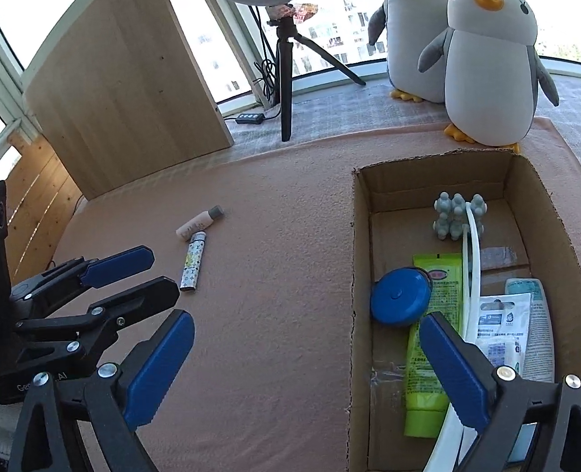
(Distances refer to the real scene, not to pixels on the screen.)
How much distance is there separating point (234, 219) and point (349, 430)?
287mm

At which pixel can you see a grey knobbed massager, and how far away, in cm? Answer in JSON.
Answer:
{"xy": [456, 216], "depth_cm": 20.0}

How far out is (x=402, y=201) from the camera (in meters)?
0.258

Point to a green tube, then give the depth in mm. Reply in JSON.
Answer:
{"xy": [420, 369], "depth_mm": 164}

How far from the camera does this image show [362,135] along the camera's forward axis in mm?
360

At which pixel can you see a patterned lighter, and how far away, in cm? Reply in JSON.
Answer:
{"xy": [194, 261], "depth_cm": 32.9}

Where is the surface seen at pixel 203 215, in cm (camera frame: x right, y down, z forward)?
(-11.8, -2.8, 36.1)

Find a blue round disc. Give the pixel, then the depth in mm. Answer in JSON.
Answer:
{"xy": [400, 297], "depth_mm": 196}

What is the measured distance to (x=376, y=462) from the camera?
0.151 m

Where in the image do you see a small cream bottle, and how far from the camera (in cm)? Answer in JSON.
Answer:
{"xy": [199, 224], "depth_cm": 35.9}

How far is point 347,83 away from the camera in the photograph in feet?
1.529

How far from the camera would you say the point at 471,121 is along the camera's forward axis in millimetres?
250

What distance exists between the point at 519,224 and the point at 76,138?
0.851 metres

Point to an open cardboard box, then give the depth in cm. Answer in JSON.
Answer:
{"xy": [360, 281], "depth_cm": 19.7}

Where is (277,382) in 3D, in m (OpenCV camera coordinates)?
(-0.013, 0.130, 0.222)

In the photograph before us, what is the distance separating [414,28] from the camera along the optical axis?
269 millimetres

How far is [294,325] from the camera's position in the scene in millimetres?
248

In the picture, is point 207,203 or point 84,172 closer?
point 207,203

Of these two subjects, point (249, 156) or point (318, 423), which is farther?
point (249, 156)

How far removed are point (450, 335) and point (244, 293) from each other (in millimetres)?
233

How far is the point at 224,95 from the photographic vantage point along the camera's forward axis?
560 mm

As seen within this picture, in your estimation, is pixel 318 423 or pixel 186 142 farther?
pixel 186 142

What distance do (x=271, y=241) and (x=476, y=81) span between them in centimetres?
29.3
